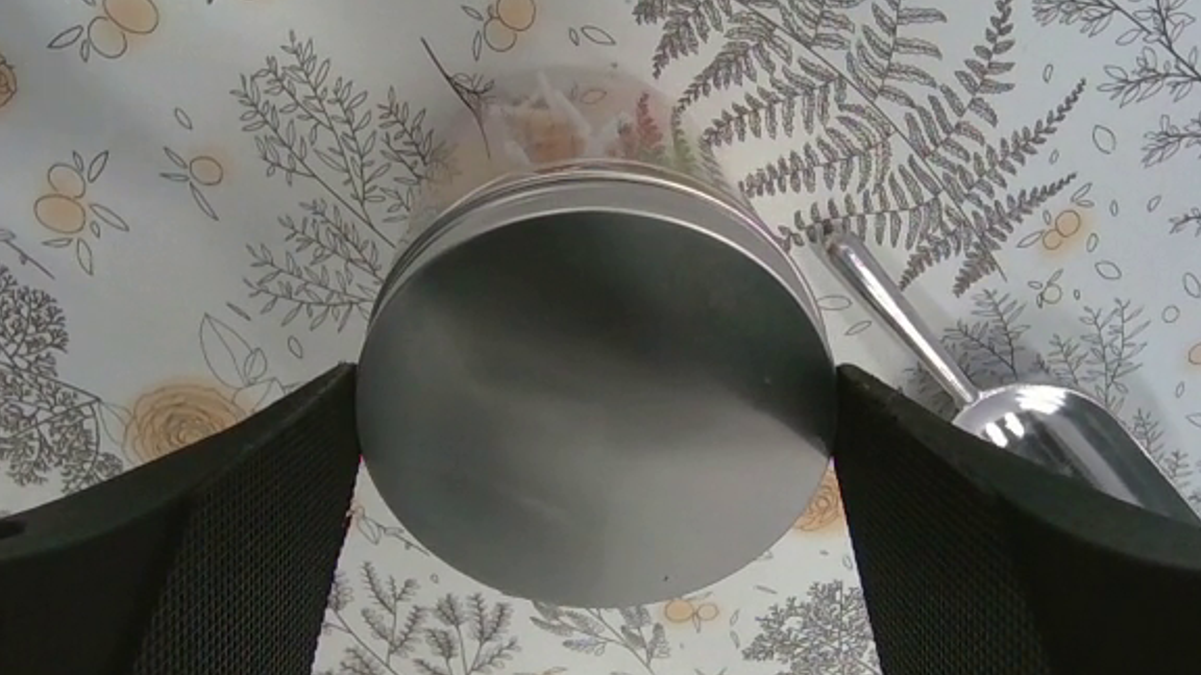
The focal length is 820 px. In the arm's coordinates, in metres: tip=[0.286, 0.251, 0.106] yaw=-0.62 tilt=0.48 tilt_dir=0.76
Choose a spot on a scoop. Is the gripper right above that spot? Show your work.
Scoop: at (1056, 428)
Spot straight below the gripper: (597, 381)
Error right in the picture ≈ 0.144 m
Error up in the picture ≈ -0.063 m
Picture right, in the arm's axes = (cos(yaw), sin(yaw)) = (cos(-0.62), sin(-0.62)) = (0.814, -0.581)
Picture up, in the arm's axes = (-sin(yaw), cos(yaw)) = (0.581, 0.814)
Move = error right · picture right + error up · picture up = 0.144 · (0.814, -0.581) + (-0.063) · (0.581, 0.814) = (0.081, -0.135) m
Target = tip + move = (0.286, 0.251) + (0.081, -0.135) = (0.367, 0.116) m
Distance to move = √(0.081² + (-0.135)²) = 0.157 m
Lined up (within 0.02 m)? 0.157 ≥ 0.02, so no
